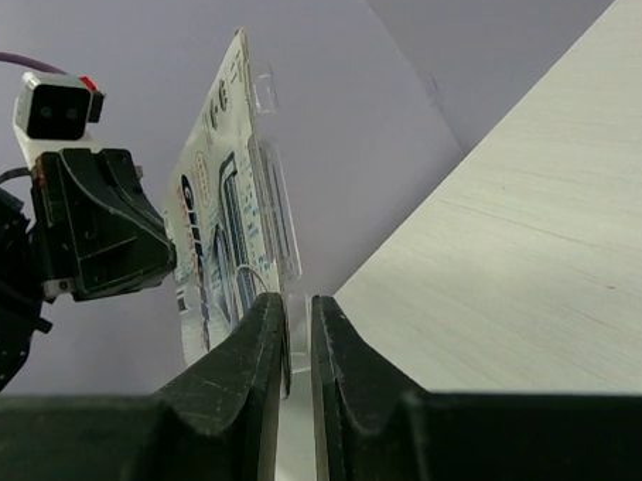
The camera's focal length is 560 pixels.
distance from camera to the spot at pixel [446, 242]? Approximately 33.1cm.
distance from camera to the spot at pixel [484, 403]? Approximately 3.4cm.
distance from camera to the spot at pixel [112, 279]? Approximately 34.7cm.
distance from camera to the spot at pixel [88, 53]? Approximately 70.1cm.
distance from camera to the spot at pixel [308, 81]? Approximately 85.7cm.
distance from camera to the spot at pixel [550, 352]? Approximately 23.8cm.
